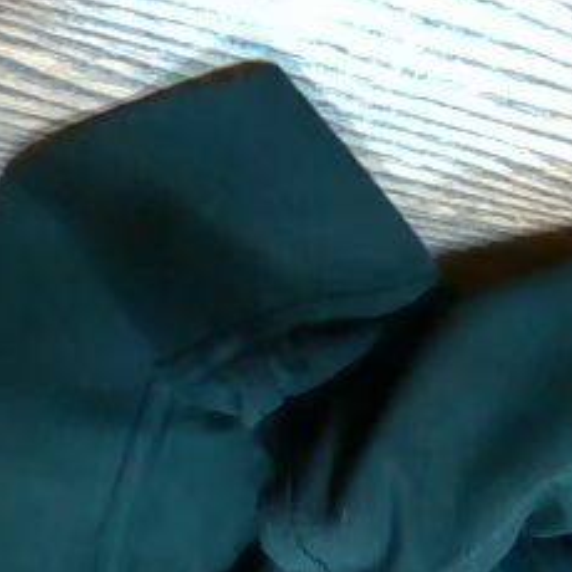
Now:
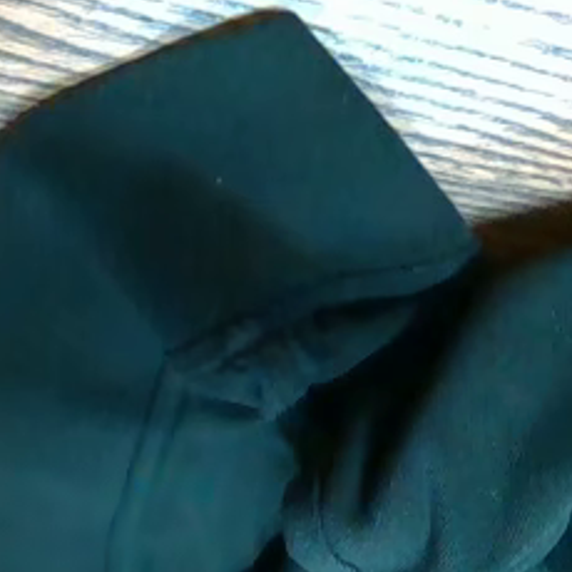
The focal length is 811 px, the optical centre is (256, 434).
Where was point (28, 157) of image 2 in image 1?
[36, 185]
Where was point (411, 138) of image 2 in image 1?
[380, 176]
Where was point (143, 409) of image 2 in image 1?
[133, 415]
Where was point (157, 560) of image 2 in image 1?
[142, 560]
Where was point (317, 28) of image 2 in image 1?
[296, 78]
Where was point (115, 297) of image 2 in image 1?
[110, 312]
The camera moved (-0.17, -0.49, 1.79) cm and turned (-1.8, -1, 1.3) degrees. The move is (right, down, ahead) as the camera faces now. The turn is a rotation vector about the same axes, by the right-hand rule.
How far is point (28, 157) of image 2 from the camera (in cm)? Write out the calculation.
Match in image 1: (36, 185)
Lens distortion: small
Without the rotation = (36, 185) rotated by (1.8, 1, -1.3) degrees = (43, 163)
Shift in x = 43 - 28 = 15 px
Pixels from centre = 43 - 256 = -213 px
Depth = (focal length × move right - pixels from centre × move ahead) / shift = (811 × (-0.17) - (-213) × 1.79) / 15 = (-137.87 - (-381.27)) / 15 = 243.4 / 15 = 16.2 cm
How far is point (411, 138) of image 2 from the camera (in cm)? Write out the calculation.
Match in image 1: (380, 176)
Lens distortion: small
Without the rotation = (380, 176) rotated by (1.8, 1, -1.3) degrees = (390, 144)
Shift in x = 390 - 411 = -21 px
Pixels from centre = 390 - 256 = 134 px
Depth = (focal length × move right - pixels from centre × move ahead) / shift = (811 × (-0.17) - 134 × 1.79) / (-21) = (-137.87 - 239.86) / (-21) = -377.73 / (-21) = 18.0 cm
